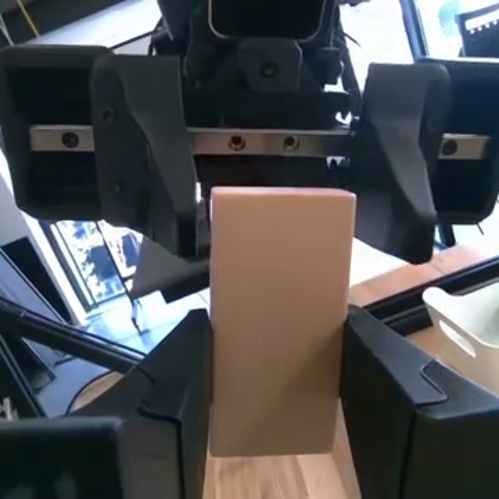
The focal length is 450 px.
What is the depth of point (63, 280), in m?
3.42
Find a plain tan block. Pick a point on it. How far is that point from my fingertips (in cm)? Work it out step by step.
Where the fingertips would meet: pixel (270, 326), depth ≈ 10.9 cm
Plain tan block: pixel (280, 228), depth ≈ 9.1 cm
Forward = object depth - fingertip depth = 9.1 - 10.9 = -1.8 cm
Right of the fingertips ≈ 0.0 cm
Down from the fingertips ≈ -2.3 cm
Distance = sqrt(forward^2 + right^2 + down^2) = sqrt((-1.8)^2 + 0.0^2 + (-2.3)^2) = 2.9 cm
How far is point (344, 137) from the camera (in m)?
0.17
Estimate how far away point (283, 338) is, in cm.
9.6
